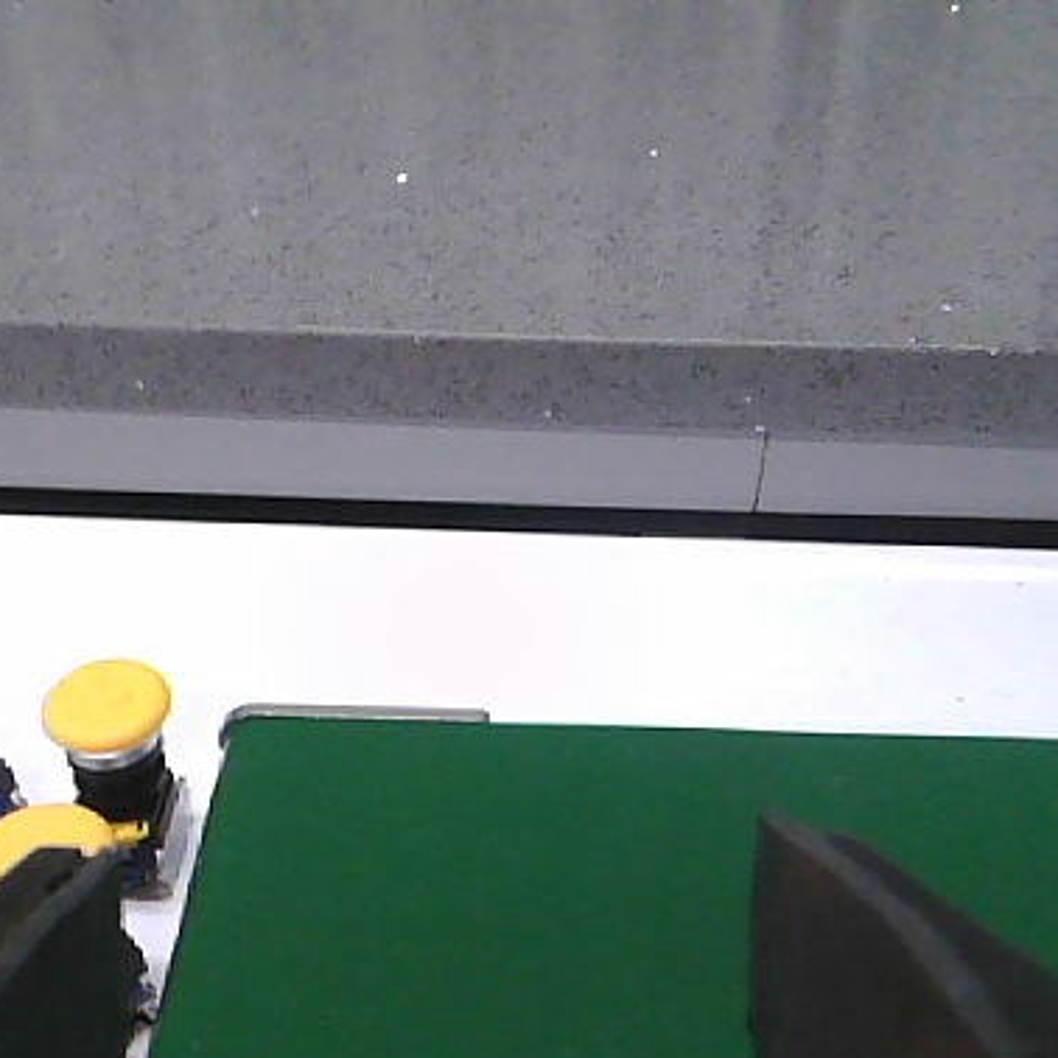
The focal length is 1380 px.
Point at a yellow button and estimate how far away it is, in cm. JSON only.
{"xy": [110, 706], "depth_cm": 41.2}
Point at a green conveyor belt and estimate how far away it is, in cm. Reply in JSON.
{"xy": [452, 995], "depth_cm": 33.7}
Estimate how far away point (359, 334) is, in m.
0.543
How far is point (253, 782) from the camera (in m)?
0.390
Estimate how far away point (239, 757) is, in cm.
39.8
